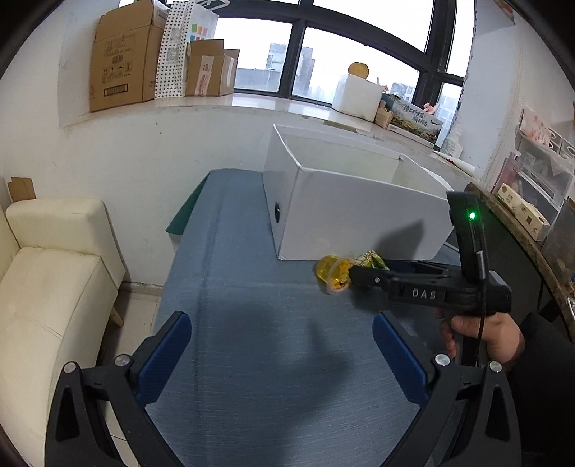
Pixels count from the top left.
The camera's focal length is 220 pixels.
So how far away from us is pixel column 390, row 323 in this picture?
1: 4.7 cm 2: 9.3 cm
2
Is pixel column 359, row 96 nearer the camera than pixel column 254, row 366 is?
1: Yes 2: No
2
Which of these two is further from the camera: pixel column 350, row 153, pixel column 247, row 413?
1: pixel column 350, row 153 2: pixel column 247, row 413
1
